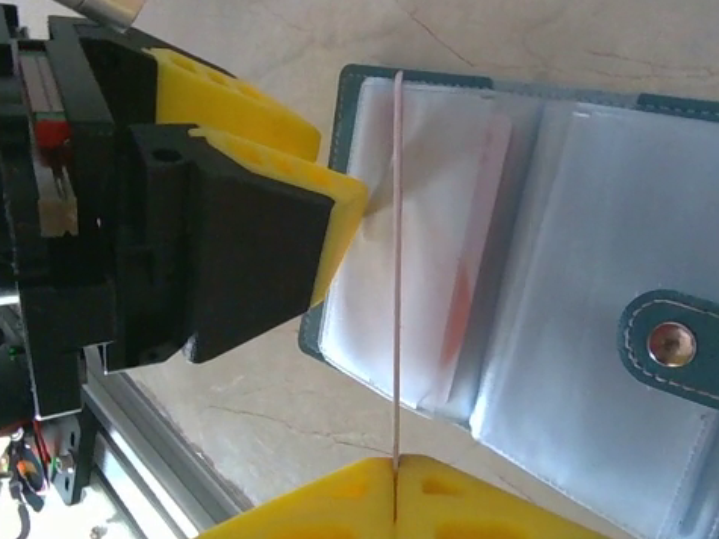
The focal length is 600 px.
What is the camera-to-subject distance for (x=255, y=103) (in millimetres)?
194

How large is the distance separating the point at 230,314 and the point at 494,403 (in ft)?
0.246

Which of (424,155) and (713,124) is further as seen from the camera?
(424,155)

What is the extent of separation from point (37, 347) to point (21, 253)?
2.1 centimetres

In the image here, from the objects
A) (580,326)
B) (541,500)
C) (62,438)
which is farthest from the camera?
(62,438)

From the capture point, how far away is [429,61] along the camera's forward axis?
0.187m

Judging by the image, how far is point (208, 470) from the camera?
0.294m

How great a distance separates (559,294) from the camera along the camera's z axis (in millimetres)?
149

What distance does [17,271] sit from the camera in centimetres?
12.0

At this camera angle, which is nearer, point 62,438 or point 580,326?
point 580,326

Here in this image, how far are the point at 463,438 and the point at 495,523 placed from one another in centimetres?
12.1

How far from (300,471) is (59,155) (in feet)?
0.535

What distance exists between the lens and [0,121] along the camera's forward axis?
124mm

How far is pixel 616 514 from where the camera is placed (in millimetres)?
141

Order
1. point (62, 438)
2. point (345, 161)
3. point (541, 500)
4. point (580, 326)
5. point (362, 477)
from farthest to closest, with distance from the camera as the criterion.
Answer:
point (62, 438)
point (345, 161)
point (541, 500)
point (580, 326)
point (362, 477)

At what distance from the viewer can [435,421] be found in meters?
0.194

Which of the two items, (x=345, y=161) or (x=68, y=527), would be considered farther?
(x=68, y=527)

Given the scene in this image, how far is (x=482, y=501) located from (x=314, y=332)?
0.157m

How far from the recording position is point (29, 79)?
0.456 ft

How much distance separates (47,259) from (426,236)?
3.87 inches

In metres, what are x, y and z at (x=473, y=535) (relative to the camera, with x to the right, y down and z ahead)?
(0.014, 0.032, 0.070)

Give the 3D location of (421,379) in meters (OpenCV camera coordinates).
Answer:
(0.019, 0.033, 0.178)

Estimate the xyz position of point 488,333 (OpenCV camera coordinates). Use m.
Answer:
(0.036, 0.018, 0.167)
